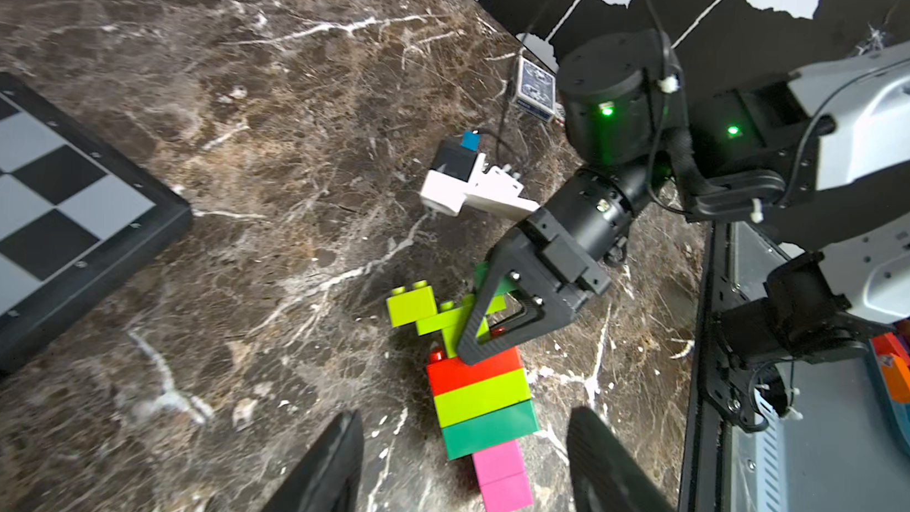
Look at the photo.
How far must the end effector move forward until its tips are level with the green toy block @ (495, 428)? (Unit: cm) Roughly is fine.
Something like 10 centimeters.

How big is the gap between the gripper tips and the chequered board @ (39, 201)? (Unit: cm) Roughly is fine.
Close to 28 centimeters.

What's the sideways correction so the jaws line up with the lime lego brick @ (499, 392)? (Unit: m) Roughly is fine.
Probably 0.03 meters to the right.

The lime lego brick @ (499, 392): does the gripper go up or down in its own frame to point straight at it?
The gripper should go down.

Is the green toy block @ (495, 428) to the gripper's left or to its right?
I'm going with right.

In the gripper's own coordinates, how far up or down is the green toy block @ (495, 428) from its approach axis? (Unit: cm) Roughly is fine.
Move 14 centimeters down.

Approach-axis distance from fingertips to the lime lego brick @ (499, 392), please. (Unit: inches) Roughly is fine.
4 inches from the fingertips.

